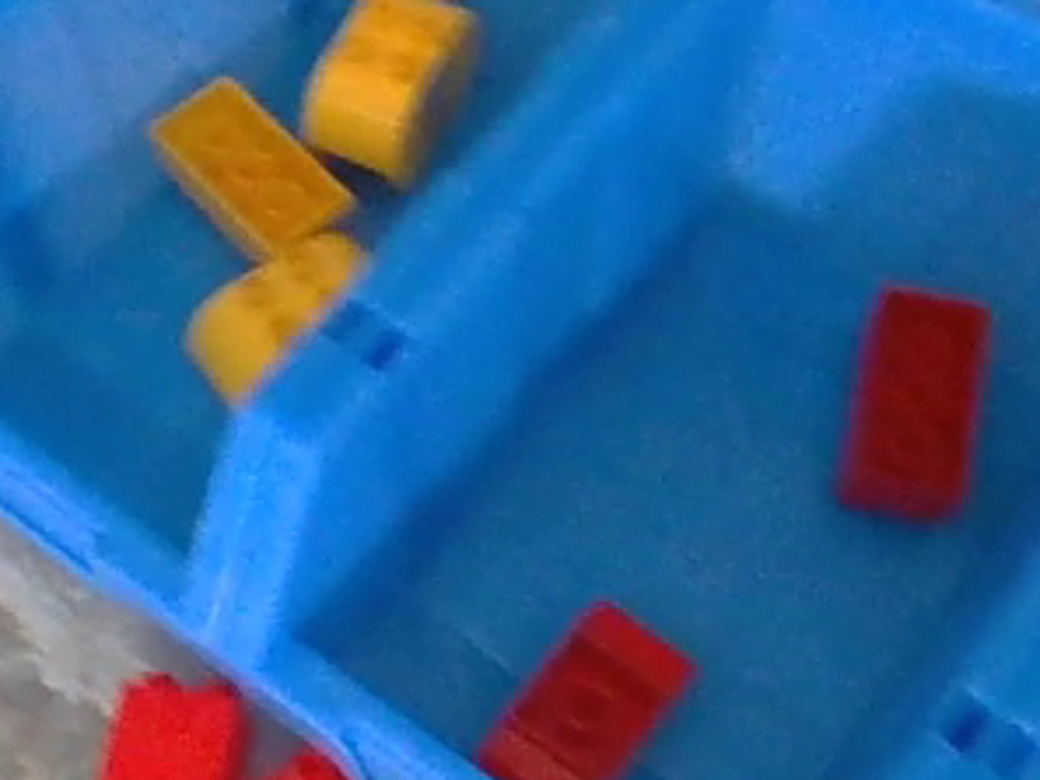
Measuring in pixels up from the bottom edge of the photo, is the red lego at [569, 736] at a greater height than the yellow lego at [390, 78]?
no
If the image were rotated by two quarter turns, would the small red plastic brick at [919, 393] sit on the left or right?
left
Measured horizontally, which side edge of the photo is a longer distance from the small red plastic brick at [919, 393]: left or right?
left
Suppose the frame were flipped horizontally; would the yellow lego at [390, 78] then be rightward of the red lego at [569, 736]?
yes
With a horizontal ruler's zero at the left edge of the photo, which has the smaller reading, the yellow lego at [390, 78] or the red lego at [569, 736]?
the yellow lego
